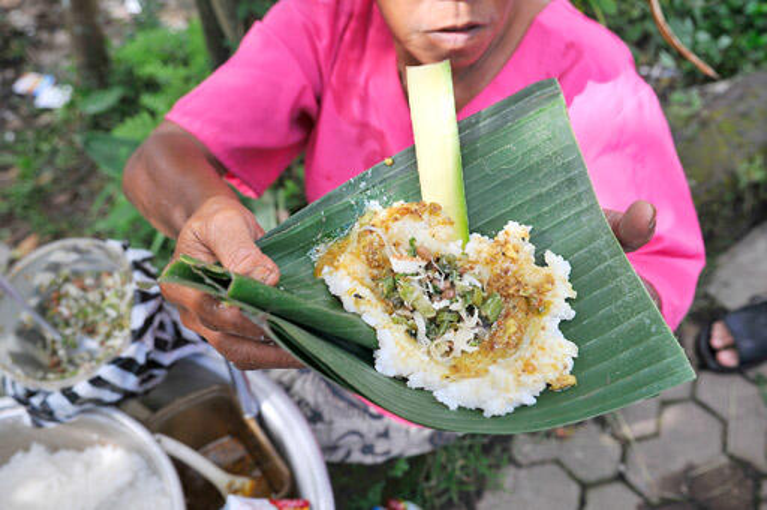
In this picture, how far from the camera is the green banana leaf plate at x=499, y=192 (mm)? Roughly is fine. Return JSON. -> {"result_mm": 615}
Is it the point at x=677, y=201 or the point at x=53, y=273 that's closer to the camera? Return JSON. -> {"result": "point at x=677, y=201"}
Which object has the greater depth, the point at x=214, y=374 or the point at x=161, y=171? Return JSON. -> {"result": "point at x=214, y=374"}
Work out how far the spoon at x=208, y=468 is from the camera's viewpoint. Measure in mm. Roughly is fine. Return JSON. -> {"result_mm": 725}
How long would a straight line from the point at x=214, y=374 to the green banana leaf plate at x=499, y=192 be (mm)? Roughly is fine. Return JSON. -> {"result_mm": 383}
